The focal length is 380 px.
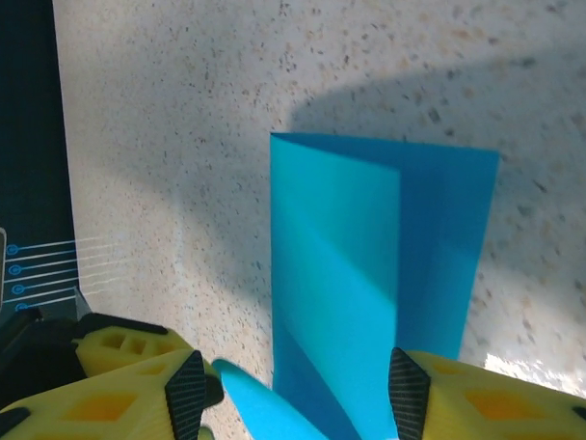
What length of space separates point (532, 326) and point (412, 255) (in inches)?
1.54

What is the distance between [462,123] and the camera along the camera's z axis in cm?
11.5

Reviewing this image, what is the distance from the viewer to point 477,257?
116 mm

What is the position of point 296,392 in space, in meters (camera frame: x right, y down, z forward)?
(0.002, 0.089, 0.192)

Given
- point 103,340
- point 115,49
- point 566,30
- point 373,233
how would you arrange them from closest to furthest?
point 566,30 → point 373,233 → point 103,340 → point 115,49

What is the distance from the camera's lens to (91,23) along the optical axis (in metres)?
0.403

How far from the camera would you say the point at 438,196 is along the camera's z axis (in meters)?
0.120

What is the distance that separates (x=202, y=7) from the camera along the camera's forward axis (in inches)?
8.76

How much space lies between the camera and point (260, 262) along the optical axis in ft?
0.684

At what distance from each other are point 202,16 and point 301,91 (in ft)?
0.333

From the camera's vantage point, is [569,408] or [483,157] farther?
[483,157]

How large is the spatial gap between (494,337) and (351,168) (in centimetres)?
7.3

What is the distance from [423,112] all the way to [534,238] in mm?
51

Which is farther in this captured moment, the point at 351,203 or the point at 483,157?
the point at 351,203

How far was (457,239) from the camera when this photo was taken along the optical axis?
11.8cm

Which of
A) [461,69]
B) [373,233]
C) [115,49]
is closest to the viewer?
[461,69]

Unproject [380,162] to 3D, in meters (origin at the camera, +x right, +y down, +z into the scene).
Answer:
(0.031, -0.020, 0.135)

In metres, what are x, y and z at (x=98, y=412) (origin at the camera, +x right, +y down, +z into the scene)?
(-0.036, 0.036, 0.069)

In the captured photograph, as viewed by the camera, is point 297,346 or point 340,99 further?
point 297,346

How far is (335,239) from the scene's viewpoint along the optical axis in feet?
0.496

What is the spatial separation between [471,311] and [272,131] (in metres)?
0.119

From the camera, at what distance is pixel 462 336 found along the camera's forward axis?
12.3cm

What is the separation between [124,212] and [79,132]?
0.198m
